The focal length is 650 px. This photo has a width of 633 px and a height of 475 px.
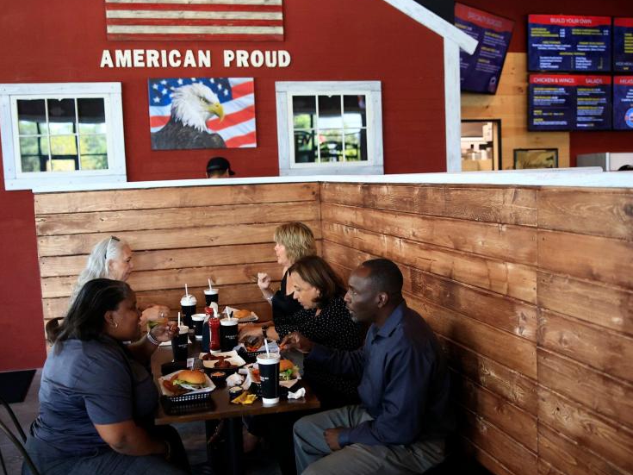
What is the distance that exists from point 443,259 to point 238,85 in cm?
426

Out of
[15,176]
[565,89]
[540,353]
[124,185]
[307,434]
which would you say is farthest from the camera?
[565,89]

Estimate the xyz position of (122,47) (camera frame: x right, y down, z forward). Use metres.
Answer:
(-1.96, -1.92, 6.49)

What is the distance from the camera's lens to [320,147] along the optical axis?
7.06 metres

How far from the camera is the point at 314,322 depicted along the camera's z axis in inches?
146

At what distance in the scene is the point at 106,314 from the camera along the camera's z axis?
271 cm

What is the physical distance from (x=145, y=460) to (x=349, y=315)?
1.45m

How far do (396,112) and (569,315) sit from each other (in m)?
5.31

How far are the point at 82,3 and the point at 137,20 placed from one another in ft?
1.83

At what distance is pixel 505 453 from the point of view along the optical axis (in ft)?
8.75

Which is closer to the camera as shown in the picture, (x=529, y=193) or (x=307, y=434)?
(x=529, y=193)

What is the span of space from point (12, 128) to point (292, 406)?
491 cm

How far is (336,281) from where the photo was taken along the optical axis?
3.90 m

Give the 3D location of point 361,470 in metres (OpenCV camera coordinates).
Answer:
(0.19, 0.97, 2.69)

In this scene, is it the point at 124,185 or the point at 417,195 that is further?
the point at 124,185

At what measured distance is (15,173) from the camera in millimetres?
6305

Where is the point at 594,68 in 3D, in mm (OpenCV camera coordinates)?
(4148, -2518, 9719)

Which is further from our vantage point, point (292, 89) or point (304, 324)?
point (292, 89)

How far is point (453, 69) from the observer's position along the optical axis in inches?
290

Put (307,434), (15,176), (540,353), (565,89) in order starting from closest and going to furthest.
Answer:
(540,353)
(307,434)
(15,176)
(565,89)

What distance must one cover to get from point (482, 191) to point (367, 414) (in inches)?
49.7

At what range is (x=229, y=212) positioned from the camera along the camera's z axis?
201 inches

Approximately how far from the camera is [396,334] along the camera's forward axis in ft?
8.82
